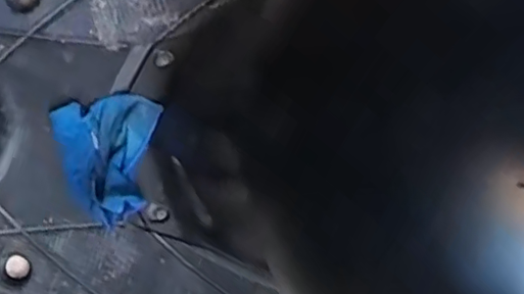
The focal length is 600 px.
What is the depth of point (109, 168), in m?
0.548
